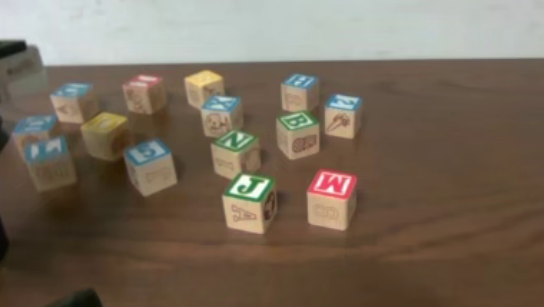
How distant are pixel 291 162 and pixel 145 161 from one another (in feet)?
0.40

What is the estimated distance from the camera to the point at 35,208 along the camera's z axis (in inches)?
15.33

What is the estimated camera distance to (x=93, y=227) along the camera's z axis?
0.36 m

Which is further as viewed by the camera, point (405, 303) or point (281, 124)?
point (281, 124)

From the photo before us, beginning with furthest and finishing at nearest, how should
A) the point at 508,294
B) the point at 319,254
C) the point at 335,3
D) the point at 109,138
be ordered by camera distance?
the point at 335,3 → the point at 109,138 → the point at 319,254 → the point at 508,294

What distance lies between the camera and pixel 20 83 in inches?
11.10

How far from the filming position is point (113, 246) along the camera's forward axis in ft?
1.14

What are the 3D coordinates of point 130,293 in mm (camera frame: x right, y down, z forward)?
(-88, 89, 308)

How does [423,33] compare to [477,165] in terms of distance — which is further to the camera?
[423,33]

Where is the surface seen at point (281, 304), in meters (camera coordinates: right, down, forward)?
(0.006, 0.093, 0.288)

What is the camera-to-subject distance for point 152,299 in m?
0.30

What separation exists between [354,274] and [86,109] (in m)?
0.33

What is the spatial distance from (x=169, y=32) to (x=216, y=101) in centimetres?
19.7

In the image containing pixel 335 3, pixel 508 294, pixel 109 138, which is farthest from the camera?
pixel 335 3

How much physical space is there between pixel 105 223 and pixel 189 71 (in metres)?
0.28

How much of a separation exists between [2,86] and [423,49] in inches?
19.17

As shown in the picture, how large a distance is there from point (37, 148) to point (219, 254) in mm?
186

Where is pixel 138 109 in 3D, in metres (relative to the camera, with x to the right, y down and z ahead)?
(-0.138, -0.046, 0.508)

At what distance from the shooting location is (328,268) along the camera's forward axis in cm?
30.9

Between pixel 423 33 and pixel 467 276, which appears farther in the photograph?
pixel 423 33

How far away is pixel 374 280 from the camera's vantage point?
0.972 ft

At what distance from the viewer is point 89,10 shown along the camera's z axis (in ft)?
1.95

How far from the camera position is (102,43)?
24.29 inches
